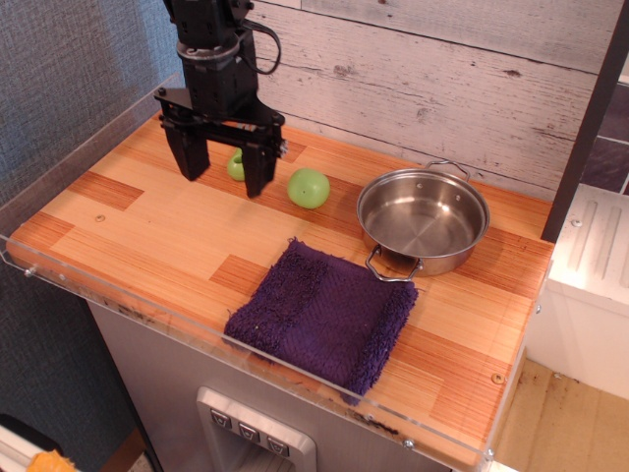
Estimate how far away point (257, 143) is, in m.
0.40
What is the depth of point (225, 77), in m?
0.39
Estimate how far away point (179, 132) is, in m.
0.43
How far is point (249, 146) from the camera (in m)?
0.40
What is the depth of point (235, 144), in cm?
42.1
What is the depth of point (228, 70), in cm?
38.7
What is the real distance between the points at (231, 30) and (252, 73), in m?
0.04
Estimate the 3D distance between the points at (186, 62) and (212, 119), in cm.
4.4
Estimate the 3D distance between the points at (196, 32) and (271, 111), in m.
0.07
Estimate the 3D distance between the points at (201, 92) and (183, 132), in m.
0.04
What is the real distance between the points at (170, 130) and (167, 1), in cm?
9.5
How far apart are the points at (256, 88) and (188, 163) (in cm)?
7.6
